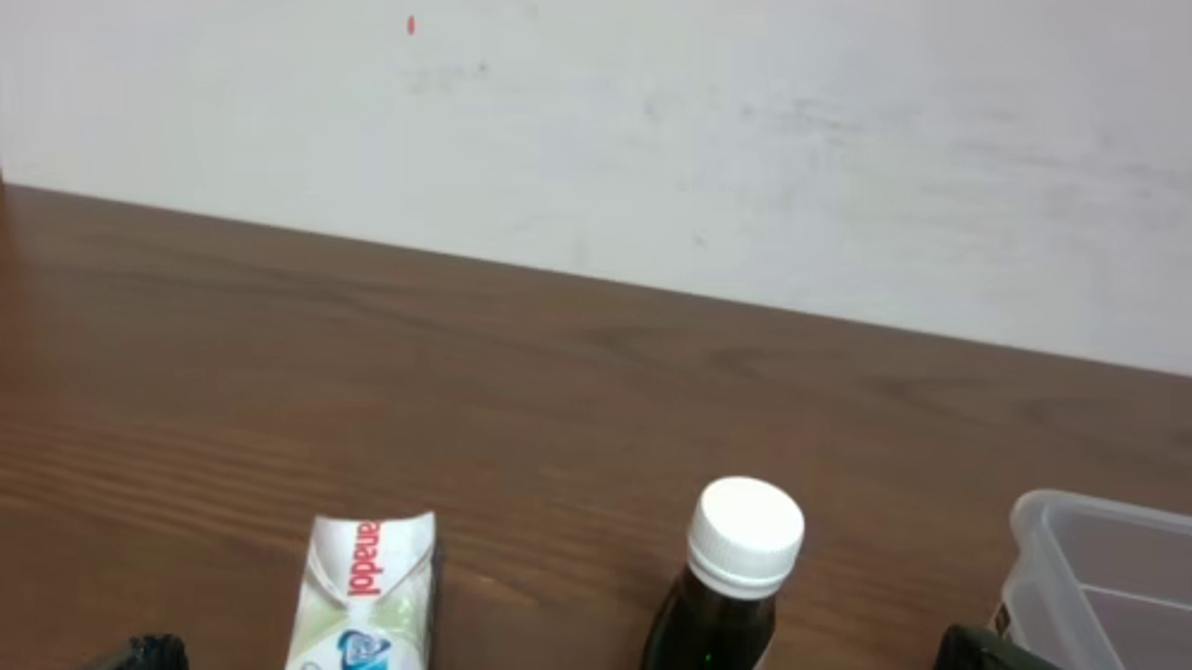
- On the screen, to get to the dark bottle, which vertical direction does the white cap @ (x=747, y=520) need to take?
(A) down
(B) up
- A
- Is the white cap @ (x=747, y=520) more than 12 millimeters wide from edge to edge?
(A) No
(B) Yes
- B
